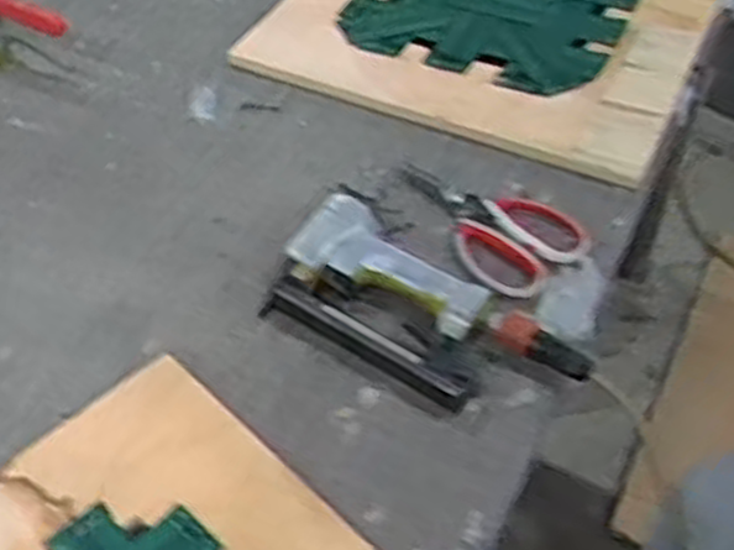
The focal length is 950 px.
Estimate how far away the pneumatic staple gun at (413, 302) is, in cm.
76.0
